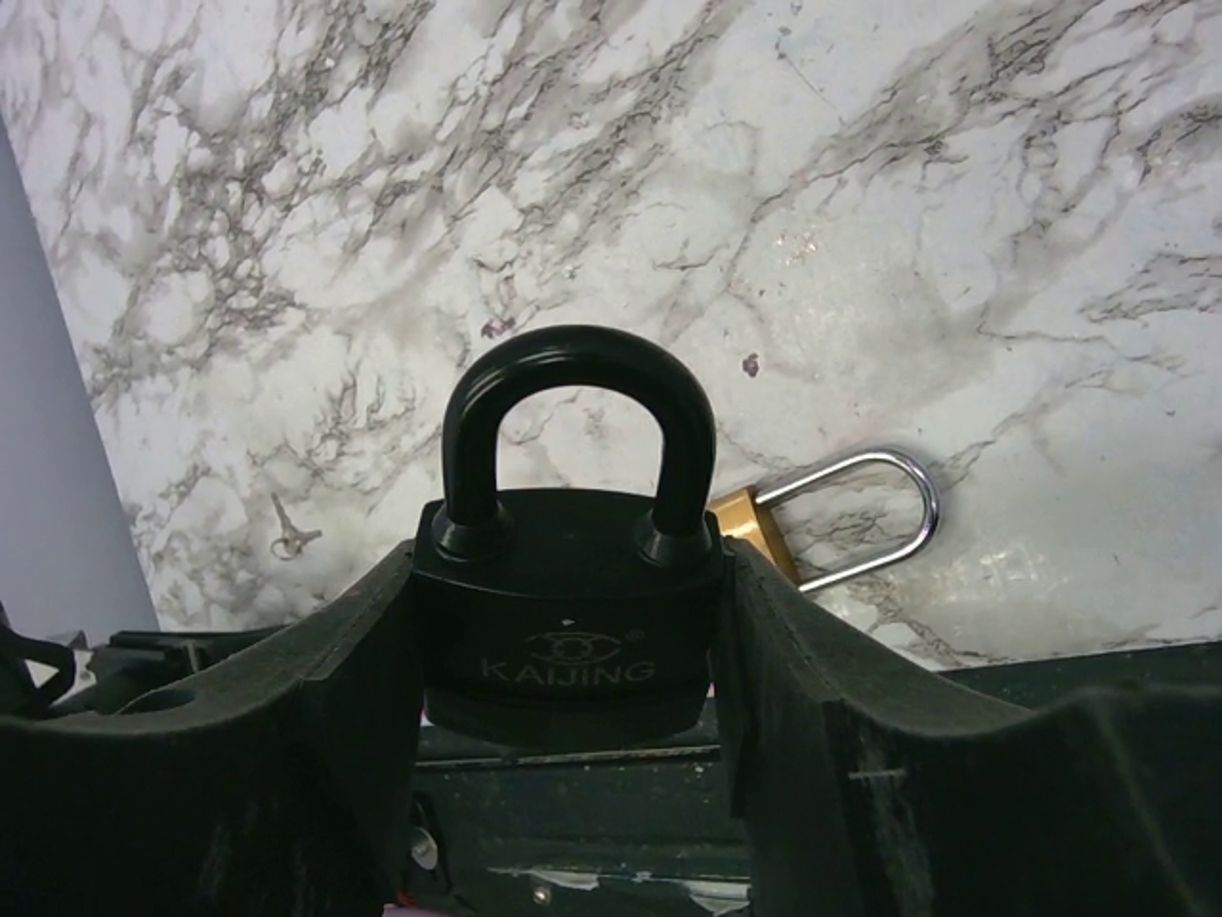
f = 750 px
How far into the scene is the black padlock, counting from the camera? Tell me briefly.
Its depth is about 11.8 centimetres.
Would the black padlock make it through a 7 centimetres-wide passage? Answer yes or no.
yes
